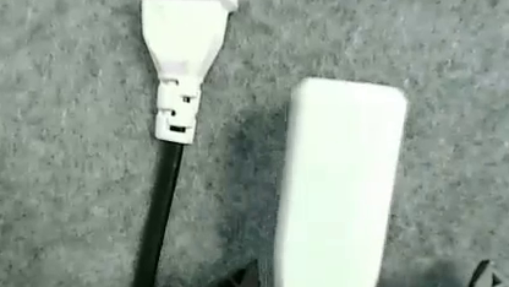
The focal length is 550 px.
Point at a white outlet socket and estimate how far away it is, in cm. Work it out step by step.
Pixel: (338, 201)
Opposite edges: (280, 198), (389, 216)
Size in the image = sqrt((389 - 280)**2 + (216 - 198)**2) = 110 px
Real size ~ 2.2 cm
Distance from the camera = focal length * real size / size in the image = 550 * 2.2 / 110 = 11.0 cm
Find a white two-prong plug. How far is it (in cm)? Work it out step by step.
Pixel: (184, 21)
Opposite edges: (144, 40), (226, 27)
Size in the image = sqrt((226 - 144)**2 + (40 - 27)**2) = 83 px
Real size ~ 2.0 cm
Distance from the camera = focal length * real size / size in the image = 550 * 2.0 / 83 = 13.3 cm
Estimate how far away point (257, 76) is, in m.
0.140
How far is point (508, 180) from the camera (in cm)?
12.6
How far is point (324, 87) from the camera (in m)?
0.109
